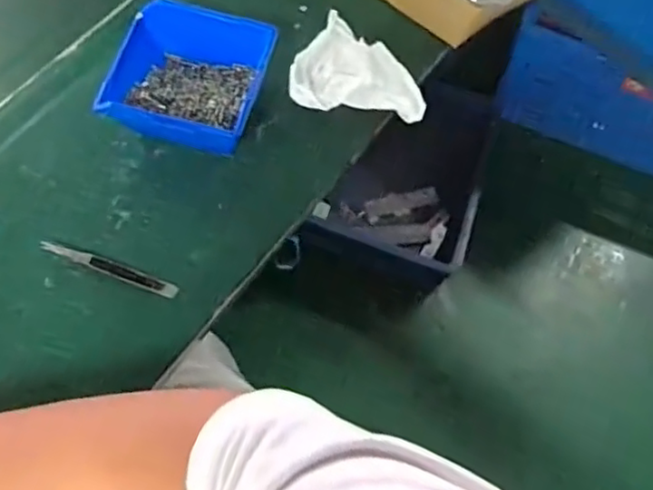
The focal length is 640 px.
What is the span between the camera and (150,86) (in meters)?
0.56

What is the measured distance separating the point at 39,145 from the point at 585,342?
113.6cm

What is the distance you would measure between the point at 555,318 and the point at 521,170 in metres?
0.30

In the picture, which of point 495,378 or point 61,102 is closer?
point 61,102

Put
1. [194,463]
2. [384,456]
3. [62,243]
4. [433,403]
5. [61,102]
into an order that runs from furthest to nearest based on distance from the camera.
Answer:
1. [433,403]
2. [61,102]
3. [62,243]
4. [194,463]
5. [384,456]

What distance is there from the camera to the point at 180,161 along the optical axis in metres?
0.56

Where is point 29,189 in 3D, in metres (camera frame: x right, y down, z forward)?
(-0.257, -0.049, 0.528)

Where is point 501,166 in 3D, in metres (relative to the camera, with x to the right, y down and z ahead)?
(0.353, -0.167, 1.337)

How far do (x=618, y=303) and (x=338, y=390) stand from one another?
0.58 m

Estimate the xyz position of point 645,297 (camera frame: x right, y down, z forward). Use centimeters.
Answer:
(61.8, 9.3, 133.8)

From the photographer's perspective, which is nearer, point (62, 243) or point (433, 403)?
point (62, 243)

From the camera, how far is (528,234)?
1.37 meters

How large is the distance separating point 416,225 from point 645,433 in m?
0.56

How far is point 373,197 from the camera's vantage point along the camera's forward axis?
1.41m

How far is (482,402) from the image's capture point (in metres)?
1.32

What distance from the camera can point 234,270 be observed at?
0.53 metres

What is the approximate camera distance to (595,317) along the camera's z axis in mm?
1351

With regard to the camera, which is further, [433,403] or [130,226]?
[433,403]

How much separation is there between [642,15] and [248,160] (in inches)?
36.70

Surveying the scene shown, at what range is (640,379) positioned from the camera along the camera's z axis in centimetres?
131.2

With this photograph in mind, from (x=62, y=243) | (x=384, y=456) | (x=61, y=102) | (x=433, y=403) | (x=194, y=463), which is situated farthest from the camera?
(x=433, y=403)

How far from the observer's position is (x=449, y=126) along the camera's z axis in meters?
1.36

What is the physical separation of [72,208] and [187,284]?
0.395ft
